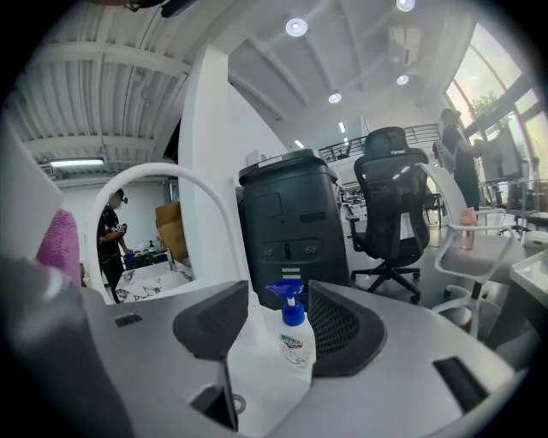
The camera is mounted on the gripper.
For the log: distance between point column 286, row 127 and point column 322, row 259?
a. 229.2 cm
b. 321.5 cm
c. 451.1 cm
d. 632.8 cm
d
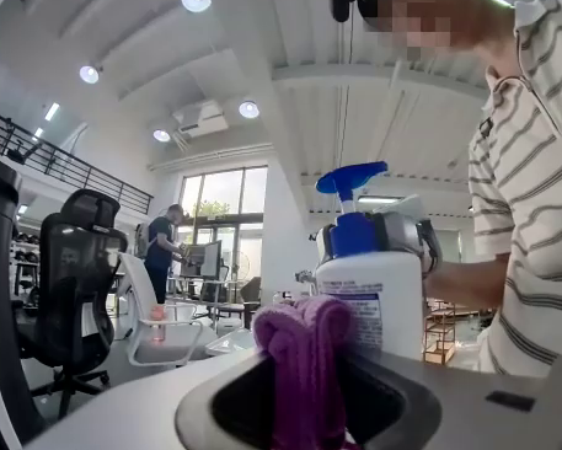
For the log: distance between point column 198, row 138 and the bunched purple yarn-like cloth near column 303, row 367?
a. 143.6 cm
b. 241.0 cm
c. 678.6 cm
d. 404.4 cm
c
